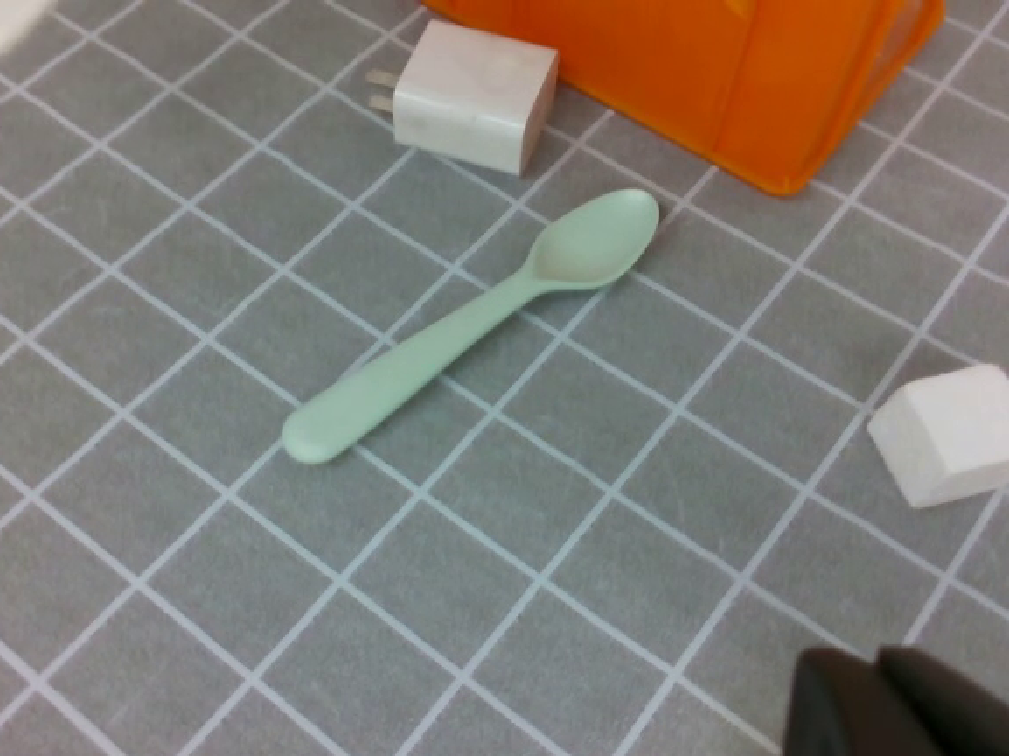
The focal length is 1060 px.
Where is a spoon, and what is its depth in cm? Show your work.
Position in the image: (595, 244)
Endpoints: (284, 440), (657, 205)
Span in pixels = √((657 - 284)² + (440 - 205)²) = 441 px
Physical span ≈ 16.3 cm
Depth = focal length × physical span / span in pixels = 1060 × 16.3 / 441 = 39.2 cm
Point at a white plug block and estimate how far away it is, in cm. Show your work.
Position in the image: (941, 429)
Endpoints: (932, 378), (960, 497)
Span in pixels = √((960 - 932)² + (497 - 378)²) = 122 px
Physical span ≈ 3.9 cm
Depth = focal length × physical span / span in pixels = 1060 × 3.9 / 122 = 33.9 cm
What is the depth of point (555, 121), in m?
0.432
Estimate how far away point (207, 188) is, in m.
0.413
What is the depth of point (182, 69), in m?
0.445
